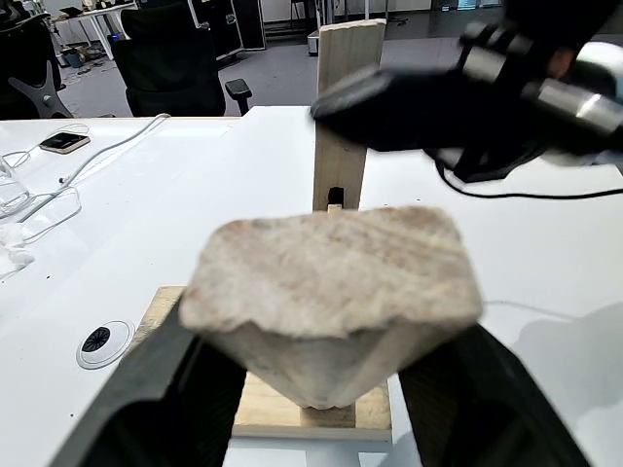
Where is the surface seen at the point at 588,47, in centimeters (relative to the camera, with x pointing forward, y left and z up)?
(14.1, -13.3, 10.2)

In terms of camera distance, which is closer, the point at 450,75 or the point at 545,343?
the point at 450,75

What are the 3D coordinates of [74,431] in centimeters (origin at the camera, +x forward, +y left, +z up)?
(4.9, 4.1, -3.0)

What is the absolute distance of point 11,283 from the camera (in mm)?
344

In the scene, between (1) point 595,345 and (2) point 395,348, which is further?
(1) point 595,345

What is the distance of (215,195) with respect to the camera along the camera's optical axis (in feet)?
1.412

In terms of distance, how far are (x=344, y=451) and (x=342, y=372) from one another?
17.4 centimetres

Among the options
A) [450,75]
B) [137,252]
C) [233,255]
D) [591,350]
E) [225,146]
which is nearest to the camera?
[233,255]

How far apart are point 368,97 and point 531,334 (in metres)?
0.256

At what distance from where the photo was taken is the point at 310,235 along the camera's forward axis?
60mm

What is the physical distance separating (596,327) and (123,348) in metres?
0.422

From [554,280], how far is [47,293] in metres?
0.537

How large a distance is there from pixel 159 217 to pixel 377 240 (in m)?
0.418

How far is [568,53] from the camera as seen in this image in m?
0.122

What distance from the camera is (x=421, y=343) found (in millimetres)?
59

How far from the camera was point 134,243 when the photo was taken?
373 millimetres

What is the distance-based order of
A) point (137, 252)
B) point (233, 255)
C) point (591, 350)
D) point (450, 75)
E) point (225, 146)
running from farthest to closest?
point (225, 146) > point (137, 252) > point (591, 350) > point (450, 75) > point (233, 255)

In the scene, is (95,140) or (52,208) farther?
(95,140)

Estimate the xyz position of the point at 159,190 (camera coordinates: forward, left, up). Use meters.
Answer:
(0.452, 0.243, 0.097)

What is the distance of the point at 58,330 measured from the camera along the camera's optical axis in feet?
0.960

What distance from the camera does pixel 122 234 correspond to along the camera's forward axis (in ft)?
1.269

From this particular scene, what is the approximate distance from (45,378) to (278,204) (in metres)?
0.296

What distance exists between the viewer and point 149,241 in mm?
373
